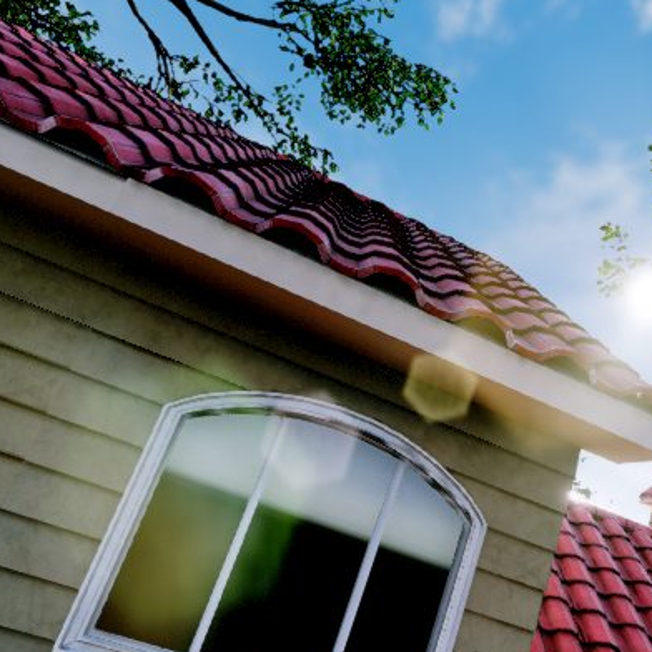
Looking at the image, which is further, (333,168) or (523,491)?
(333,168)

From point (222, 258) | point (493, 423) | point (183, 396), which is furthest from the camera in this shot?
point (493, 423)

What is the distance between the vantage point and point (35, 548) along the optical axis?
2.66 metres

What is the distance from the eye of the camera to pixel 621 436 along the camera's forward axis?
284 cm

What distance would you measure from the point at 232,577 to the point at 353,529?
0.72 metres

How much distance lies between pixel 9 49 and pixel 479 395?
13.7 feet

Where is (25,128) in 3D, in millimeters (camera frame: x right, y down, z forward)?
(-1371, -878, 2825)

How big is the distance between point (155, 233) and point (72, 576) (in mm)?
1734

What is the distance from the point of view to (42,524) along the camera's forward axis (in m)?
2.70

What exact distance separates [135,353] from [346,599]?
5.91ft

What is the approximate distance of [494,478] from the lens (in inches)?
123

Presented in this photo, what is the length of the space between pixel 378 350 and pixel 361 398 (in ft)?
1.06

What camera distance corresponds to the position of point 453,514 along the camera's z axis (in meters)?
3.08

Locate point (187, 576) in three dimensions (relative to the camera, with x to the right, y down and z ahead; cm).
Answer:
(-74, 134, 276)

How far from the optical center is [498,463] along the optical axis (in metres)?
3.17

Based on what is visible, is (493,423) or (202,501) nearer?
(202,501)

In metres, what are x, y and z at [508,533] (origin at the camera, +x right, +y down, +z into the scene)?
(1.13, 1.28, 3.04)

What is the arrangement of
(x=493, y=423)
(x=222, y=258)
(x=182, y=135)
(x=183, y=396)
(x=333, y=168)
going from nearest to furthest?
(x=222, y=258) → (x=183, y=396) → (x=493, y=423) → (x=182, y=135) → (x=333, y=168)

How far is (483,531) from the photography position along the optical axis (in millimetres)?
3002

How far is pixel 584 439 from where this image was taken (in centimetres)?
312

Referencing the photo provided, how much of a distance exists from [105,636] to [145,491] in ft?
2.41

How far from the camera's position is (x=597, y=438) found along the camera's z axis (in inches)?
118
